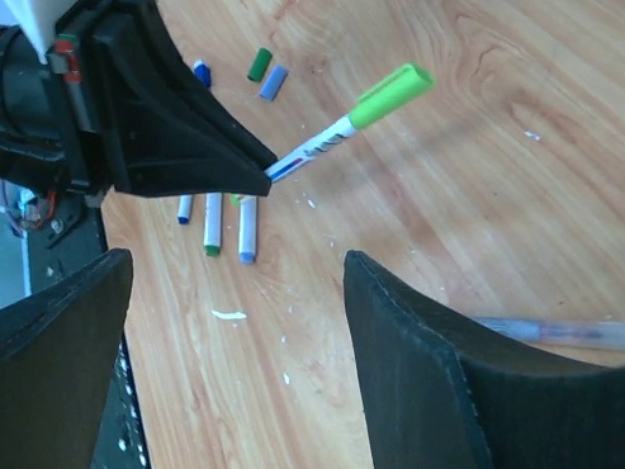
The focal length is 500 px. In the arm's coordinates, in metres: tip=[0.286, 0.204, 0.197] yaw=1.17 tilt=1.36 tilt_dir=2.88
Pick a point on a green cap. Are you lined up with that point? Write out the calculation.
Green cap: at (408, 80)
Going straight down, the gripper lands at: (422, 346)
Gap right in the picture ~ 0.046 m, after correcting for the viewing angle (in raw pixels, the point is left of the landing spot)
Gap up in the picture ~ 0.090 m
Picture right, in the arm's axes = (cos(yaw), sin(yaw)) = (cos(1.17), sin(1.17)) = (0.390, 0.921)
Picture up, in the arm's axes = (-sin(yaw), cos(yaw)) = (-0.921, 0.390)
Move = gap right * picture right + gap up * picture up = 0.046 * (0.390, 0.921) + 0.090 * (-0.921, 0.390) = (-0.065, 0.077) m
Goal = tip + move = (0.286, 0.204) + (-0.065, 0.077) = (0.221, 0.281) m
Length of the move = sqrt((-0.065)**2 + 0.077**2) = 0.101 m
Lined up (within 0.02 m)? 0.101 >= 0.02, so no
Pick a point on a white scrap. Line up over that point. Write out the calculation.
White scrap: at (219, 314)
Going straight down, the gripper lands at: (422, 346)
Gap right in the picture ~ -0.155 m
Gap up in the picture ~ 0.040 m
Picture right, in the arm's axes = (cos(yaw), sin(yaw)) = (cos(1.17), sin(1.17)) = (0.390, 0.921)
Picture up, in the arm's axes = (-sin(yaw), cos(yaw)) = (-0.921, 0.390)
Move = gap right * picture right + gap up * picture up = -0.155 * (0.390, 0.921) + 0.040 * (-0.921, 0.390) = (-0.097, -0.127) m
Goal = tip + move = (0.286, 0.204) + (-0.097, -0.127) = (0.189, 0.077) m
Length of the move = sqrt((-0.097)**2 + (-0.127)**2) = 0.160 m
Already lined up (within 0.02 m)? 0.160 >= 0.02, so no
